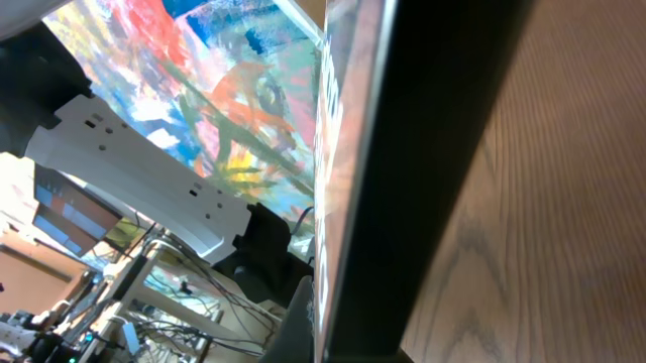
the spot at pixel (551,192) z distance from camera (millimetres)	311
farther target (the spot at pixel (440,308), the spot at pixel (262,177))	spot at pixel (262,177)
the spot at pixel (240,55) range from camera (millimetres)	871
the spot at pixel (209,158) range from camera (millimetres)	1251
